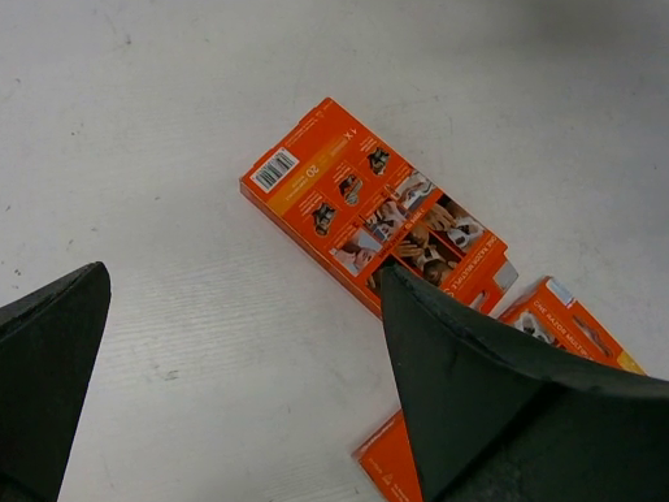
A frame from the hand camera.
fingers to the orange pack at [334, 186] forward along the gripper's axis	6.7 inches
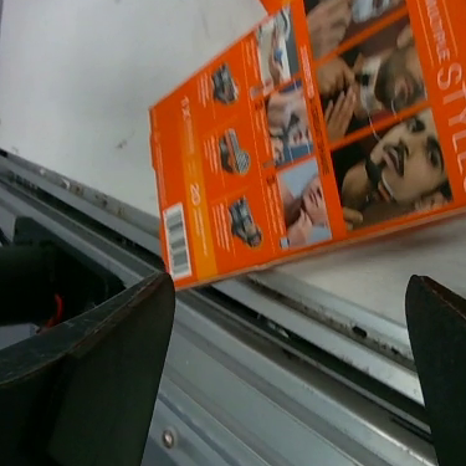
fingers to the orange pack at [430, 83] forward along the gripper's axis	1.7 inches
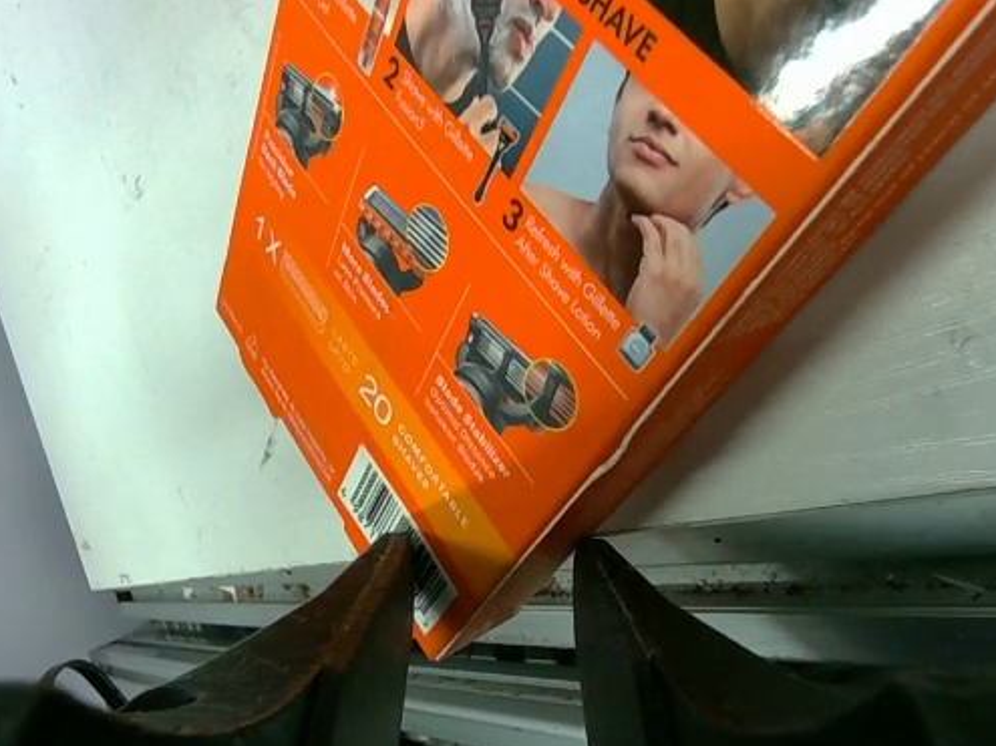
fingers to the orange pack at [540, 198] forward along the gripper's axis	0.4 inches
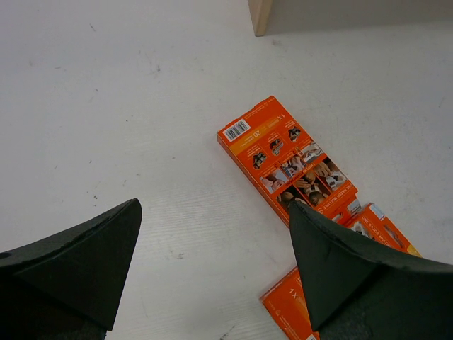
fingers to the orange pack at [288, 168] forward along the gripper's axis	6.0 inches
